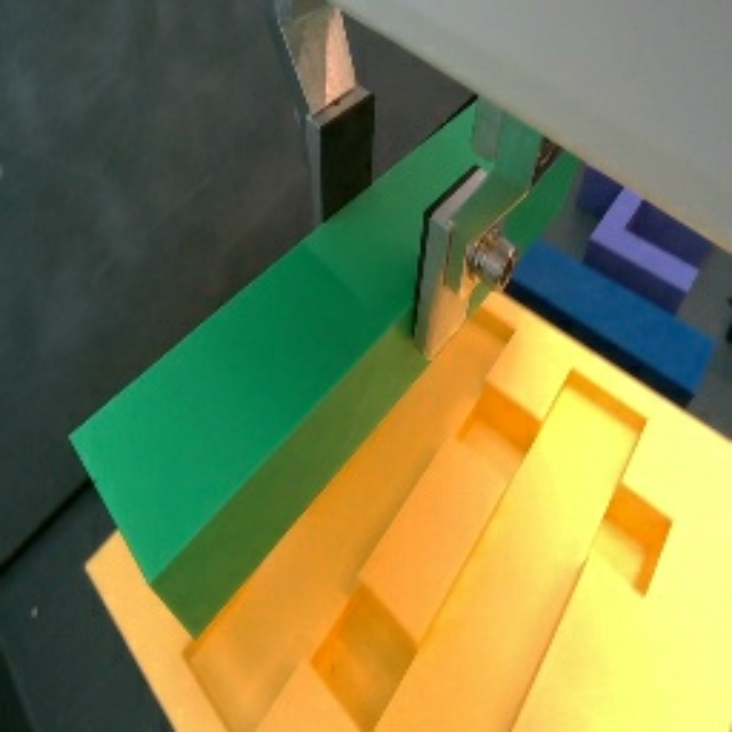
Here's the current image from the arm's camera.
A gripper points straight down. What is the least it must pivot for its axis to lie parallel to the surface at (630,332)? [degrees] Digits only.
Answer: 90
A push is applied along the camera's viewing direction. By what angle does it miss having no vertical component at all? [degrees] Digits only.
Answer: 51
